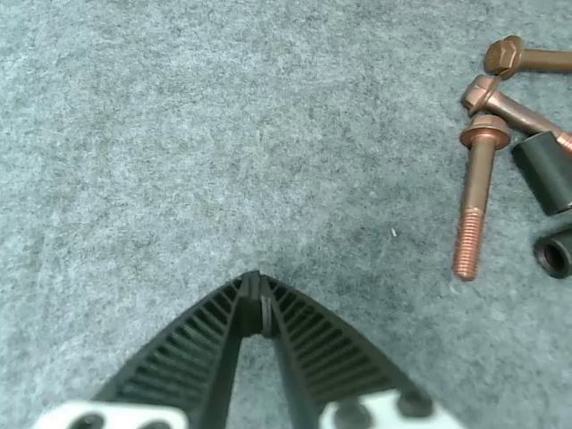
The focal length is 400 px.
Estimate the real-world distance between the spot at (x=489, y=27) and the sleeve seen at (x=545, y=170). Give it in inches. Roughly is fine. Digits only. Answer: 4
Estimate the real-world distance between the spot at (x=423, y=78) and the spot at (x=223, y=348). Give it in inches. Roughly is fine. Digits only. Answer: 7
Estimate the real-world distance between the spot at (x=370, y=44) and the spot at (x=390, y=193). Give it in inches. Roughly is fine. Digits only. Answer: 3
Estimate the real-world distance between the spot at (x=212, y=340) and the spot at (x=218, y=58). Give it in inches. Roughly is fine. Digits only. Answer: 6
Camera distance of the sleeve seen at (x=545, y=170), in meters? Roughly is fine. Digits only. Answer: 0.18
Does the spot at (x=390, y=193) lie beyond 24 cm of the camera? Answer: No
